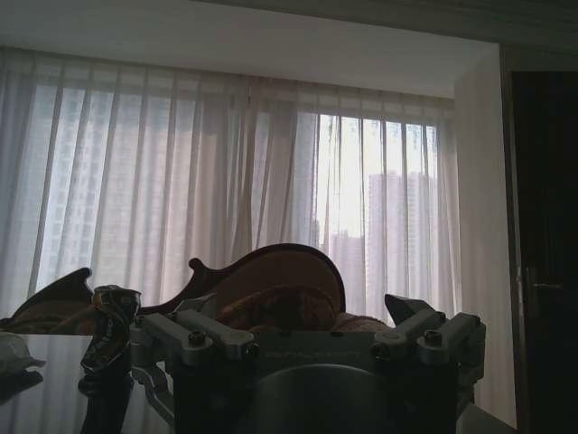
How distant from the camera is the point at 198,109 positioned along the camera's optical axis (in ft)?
8.643

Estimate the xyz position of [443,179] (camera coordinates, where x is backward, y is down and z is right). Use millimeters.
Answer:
(-2888, -332, 1307)

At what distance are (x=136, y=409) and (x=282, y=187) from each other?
7.795 ft

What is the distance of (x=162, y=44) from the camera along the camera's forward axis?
219.9 cm

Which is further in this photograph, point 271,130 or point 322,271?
point 271,130

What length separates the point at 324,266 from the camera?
1.949 meters

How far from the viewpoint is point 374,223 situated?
107.26 inches

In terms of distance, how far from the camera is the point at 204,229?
8.296ft

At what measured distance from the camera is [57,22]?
2030 millimetres

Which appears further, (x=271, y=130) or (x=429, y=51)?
(x=271, y=130)

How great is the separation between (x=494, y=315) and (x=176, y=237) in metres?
2.027

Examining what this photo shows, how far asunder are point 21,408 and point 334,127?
272.1cm

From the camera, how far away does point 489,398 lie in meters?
1.905

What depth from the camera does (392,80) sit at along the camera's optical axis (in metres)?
2.482

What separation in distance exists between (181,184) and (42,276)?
108.4 cm

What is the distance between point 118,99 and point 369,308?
2403 mm

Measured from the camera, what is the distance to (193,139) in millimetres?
2595

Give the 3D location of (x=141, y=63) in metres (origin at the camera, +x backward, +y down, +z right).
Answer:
(-2.568, -1.144, -1.049)

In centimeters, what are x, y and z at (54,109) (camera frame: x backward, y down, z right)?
(-247.7, -77.9, -162.7)

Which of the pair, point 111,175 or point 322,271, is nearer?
point 322,271

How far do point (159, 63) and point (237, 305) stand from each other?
5.966ft
